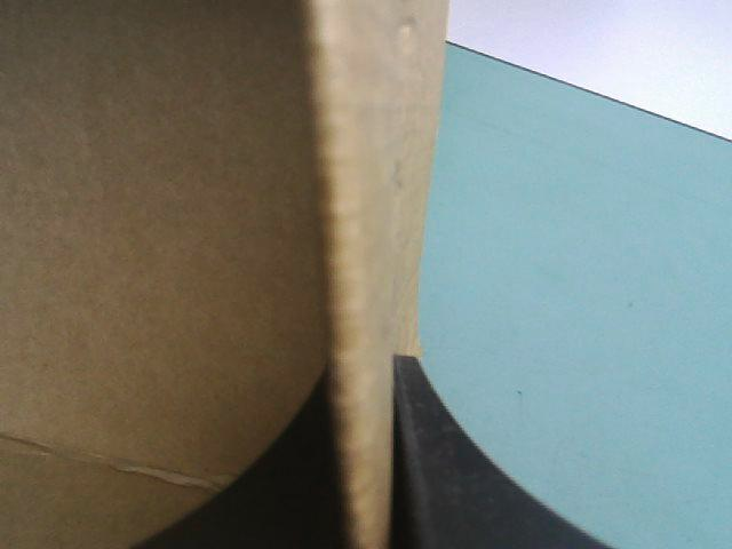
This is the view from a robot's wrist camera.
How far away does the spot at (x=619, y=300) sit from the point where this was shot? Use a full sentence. The distance between the lens and the spot at (x=619, y=300) is 34.7 cm.
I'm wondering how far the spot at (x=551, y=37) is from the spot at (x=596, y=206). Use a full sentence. Measured in 3D, the distance from the spot at (x=596, y=206) to the spot at (x=551, y=37) is 14.0 cm.
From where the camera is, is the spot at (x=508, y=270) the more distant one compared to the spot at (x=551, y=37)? No.
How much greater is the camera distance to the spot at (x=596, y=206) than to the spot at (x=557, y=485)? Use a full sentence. Relative to the camera, the spot at (x=596, y=206) is deeper than the spot at (x=557, y=485) by 6.5 cm.
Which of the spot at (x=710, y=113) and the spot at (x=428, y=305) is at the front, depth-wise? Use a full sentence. When the spot at (x=710, y=113) and the spot at (x=428, y=305) are compared by distance to the camera, the closer is the spot at (x=428, y=305).
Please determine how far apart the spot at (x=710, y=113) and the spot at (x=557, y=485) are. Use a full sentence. In the real scene, the spot at (x=710, y=113) and the spot at (x=557, y=485) are separated by 27.8 cm, point to point.
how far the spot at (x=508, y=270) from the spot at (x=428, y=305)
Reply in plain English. Straight-line distance, the spot at (x=508, y=270) to the spot at (x=428, y=305): 5.6 cm.
